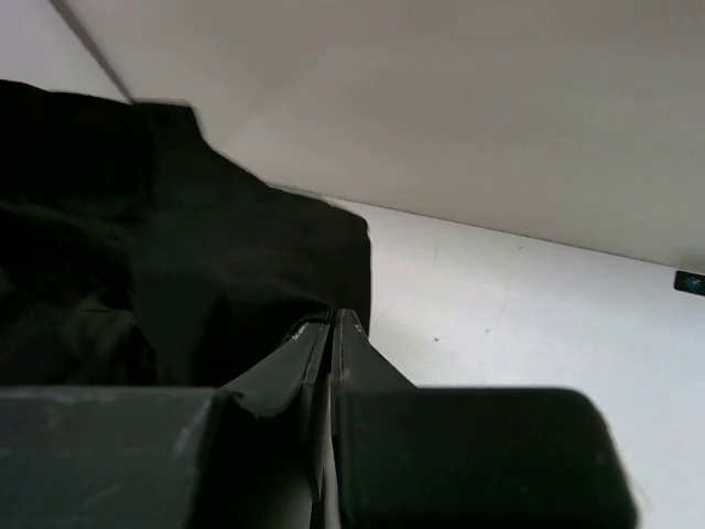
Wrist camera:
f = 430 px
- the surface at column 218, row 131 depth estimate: 795 mm
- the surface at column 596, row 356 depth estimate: 544 mm
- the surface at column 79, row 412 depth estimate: 33 mm
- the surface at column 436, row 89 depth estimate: 521 mm
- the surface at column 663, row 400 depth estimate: 496 mm
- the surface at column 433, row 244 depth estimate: 711 mm
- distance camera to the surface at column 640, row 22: 378 mm
